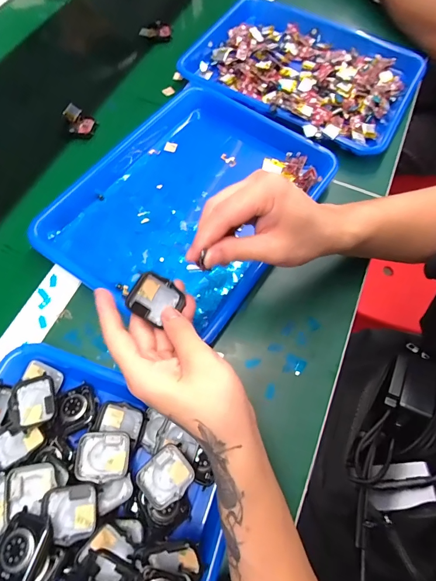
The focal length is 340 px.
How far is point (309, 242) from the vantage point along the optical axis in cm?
27.4

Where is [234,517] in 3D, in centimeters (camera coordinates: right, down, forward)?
(1.1, 15.4, 23.2)

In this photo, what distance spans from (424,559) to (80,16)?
5.003 ft

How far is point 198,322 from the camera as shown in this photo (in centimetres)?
36.9

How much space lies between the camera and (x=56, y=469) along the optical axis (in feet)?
0.944

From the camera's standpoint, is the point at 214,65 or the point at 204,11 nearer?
the point at 214,65

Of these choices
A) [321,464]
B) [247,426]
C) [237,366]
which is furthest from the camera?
[321,464]

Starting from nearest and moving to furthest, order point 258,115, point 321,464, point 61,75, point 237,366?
point 237,366
point 321,464
point 258,115
point 61,75

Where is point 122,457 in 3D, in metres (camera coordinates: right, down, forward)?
(-0.083, 0.144, 0.296)

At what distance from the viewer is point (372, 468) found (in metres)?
0.395

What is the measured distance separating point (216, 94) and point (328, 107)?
0.534 feet

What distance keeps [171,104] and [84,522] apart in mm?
491

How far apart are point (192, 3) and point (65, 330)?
124.8cm

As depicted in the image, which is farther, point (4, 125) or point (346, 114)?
point (4, 125)

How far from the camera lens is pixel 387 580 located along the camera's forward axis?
36.9 centimetres

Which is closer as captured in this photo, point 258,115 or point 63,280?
point 63,280

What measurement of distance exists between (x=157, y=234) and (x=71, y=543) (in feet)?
1.000

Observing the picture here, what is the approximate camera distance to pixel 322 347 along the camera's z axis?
0.373 metres

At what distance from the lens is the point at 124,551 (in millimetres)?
269

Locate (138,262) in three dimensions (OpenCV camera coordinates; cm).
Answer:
(-9.2, -3.3, 39.9)

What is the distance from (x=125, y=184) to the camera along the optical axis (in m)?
0.446

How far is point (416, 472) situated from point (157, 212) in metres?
0.420

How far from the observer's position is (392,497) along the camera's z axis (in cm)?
37.4
